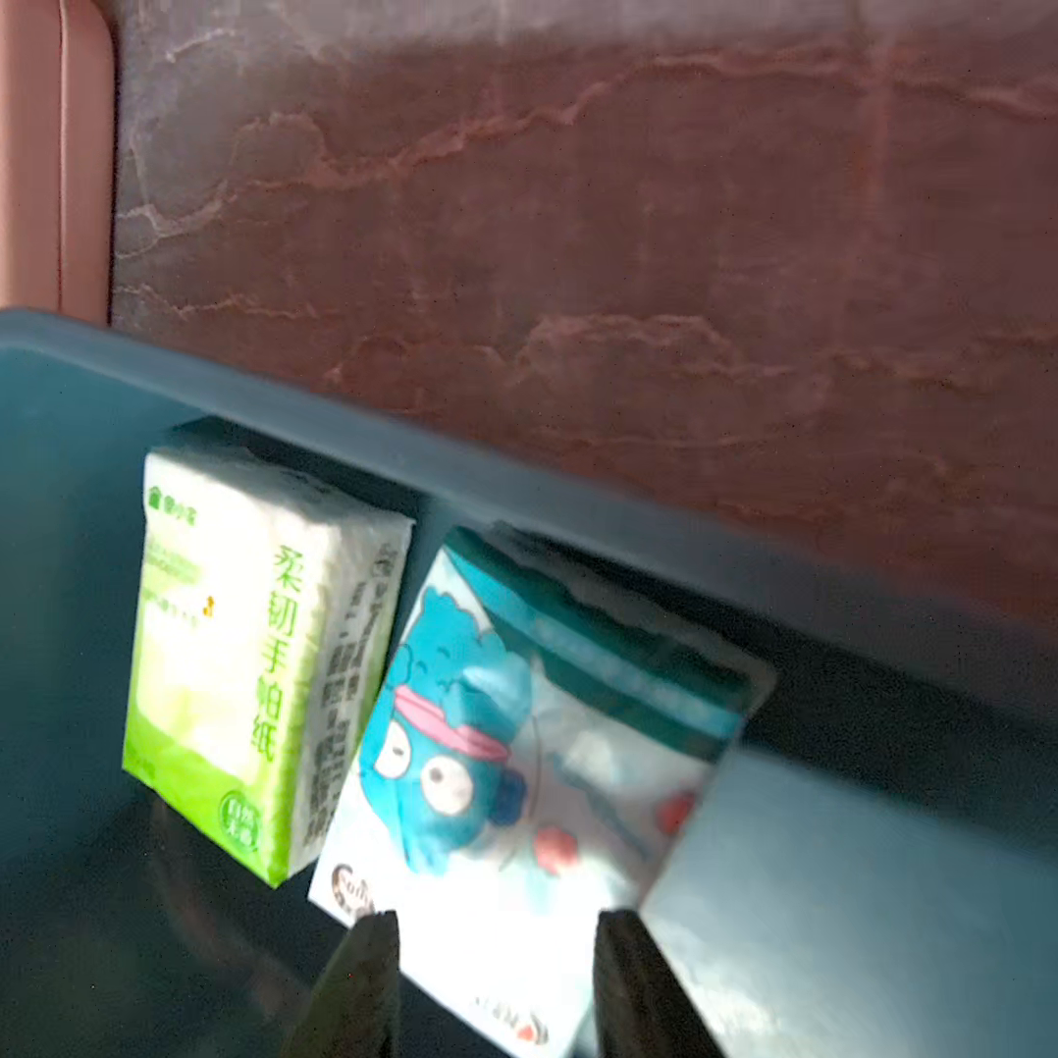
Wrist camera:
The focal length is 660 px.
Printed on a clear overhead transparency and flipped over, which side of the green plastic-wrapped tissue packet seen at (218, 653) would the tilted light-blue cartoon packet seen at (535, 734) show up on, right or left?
left
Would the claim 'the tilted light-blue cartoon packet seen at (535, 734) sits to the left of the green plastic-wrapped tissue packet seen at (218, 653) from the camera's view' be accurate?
no
